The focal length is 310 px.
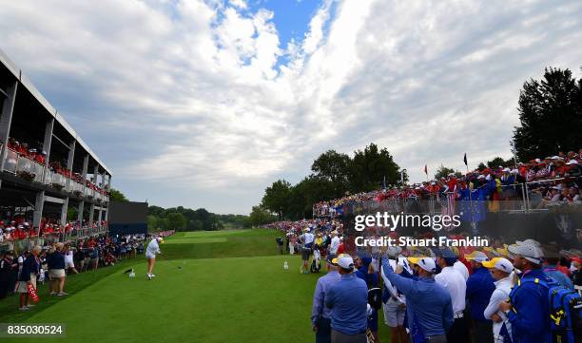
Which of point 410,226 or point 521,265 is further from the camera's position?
point 410,226

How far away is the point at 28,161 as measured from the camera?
17250 mm

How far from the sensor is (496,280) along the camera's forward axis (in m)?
4.92

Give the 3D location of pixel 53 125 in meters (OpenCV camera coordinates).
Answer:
(-17.67, -3.40, 23.03)

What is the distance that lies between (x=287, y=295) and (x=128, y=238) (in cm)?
2871

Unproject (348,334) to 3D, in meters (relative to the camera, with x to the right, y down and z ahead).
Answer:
(0.83, 2.36, 4.47)

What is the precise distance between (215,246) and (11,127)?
21.7 meters

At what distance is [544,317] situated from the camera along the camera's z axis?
3.57 metres

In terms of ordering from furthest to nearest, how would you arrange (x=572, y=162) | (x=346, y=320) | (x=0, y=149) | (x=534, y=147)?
(x=534, y=147)
(x=0, y=149)
(x=572, y=162)
(x=346, y=320)

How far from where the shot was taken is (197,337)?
23.6 feet

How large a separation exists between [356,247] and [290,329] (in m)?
3.27

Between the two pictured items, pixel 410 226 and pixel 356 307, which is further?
pixel 410 226

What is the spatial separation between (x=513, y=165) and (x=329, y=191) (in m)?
63.9

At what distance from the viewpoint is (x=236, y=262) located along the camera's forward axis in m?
18.5

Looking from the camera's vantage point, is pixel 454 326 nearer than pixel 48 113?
Yes

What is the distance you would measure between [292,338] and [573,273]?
5938mm

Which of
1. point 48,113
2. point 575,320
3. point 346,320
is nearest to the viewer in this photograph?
point 575,320

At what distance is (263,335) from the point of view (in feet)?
23.9

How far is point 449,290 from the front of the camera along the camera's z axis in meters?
5.11

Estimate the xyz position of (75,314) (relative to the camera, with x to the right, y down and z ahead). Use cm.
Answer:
(-626, 418, 899)

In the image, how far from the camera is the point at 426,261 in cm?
418

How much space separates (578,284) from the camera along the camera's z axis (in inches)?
222

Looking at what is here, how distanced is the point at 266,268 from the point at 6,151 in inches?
541
